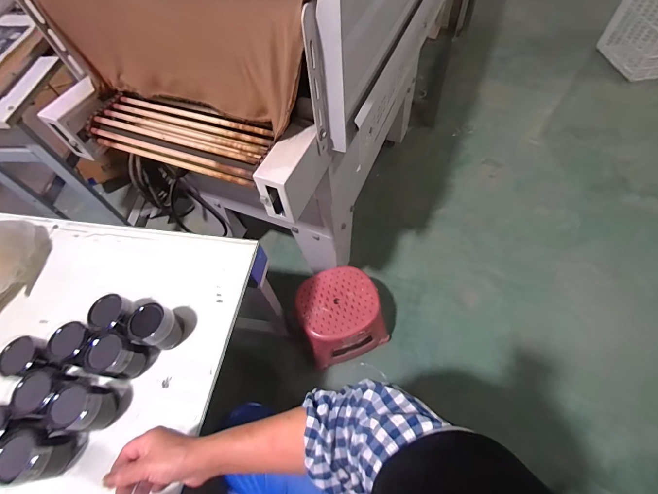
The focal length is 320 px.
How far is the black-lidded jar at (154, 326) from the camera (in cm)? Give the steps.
Edge pixels: (126, 328), (182, 328)
True span ≈ 9.7 cm
Span in pixels = 182 − 126 = 56 px
Depth = focal length × true span ÷ span in pixels = 320 × 9.7 ÷ 56 = 55.4 cm
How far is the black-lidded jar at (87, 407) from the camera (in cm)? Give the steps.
Edge pixels: (50, 405), (118, 412)
True span ≈ 10.8 cm
Span in pixels = √((118 − 50)² + (412 − 405)²) = 68 px
Depth = focal length × true span ÷ span in pixels = 320 × 10.8 ÷ 68 = 50.8 cm
